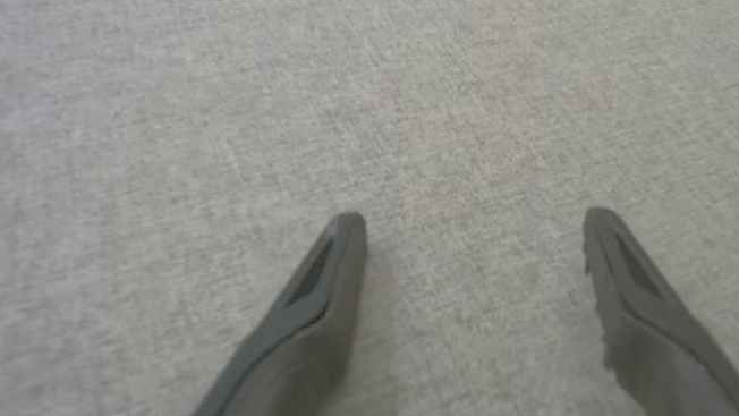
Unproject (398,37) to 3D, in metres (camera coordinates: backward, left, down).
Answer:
(-0.147, -0.008, -0.045)

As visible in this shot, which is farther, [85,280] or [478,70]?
[478,70]

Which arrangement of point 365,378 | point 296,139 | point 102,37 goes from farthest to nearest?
point 102,37
point 296,139
point 365,378

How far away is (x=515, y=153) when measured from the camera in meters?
0.12

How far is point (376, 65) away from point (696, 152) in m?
0.08

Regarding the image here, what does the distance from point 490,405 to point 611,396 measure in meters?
0.02

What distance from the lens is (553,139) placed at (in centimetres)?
12.4

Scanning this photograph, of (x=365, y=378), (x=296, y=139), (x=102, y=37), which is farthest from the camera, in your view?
(x=102, y=37)

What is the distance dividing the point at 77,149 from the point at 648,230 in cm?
11.8

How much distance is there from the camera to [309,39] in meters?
0.14

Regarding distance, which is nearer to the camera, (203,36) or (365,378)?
(365,378)

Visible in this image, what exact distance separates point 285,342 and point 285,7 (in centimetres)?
10.6

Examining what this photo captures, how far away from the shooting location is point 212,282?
10.3cm

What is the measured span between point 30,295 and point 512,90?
10.6cm

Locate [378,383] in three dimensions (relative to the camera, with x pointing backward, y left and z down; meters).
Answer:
(-0.092, -0.002, 0.028)

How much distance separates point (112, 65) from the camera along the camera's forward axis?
0.14m

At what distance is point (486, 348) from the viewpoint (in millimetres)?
95

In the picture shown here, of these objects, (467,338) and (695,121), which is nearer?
(467,338)

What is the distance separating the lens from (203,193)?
0.11 metres

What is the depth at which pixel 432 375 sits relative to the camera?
92 millimetres

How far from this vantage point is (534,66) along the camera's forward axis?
141 millimetres

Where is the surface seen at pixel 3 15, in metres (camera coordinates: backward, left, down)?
(-0.151, 0.091, -0.049)

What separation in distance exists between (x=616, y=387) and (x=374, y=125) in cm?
7.3
